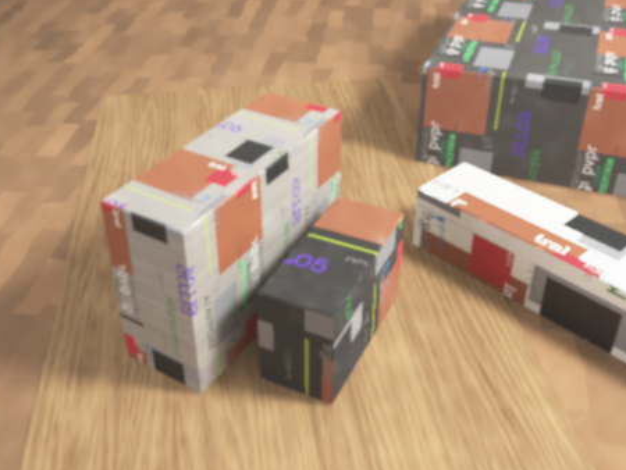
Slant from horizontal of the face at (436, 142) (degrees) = 90
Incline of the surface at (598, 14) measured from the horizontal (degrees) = 0
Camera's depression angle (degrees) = 35
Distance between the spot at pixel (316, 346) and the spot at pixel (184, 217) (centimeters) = 8
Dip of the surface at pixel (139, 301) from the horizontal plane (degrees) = 90
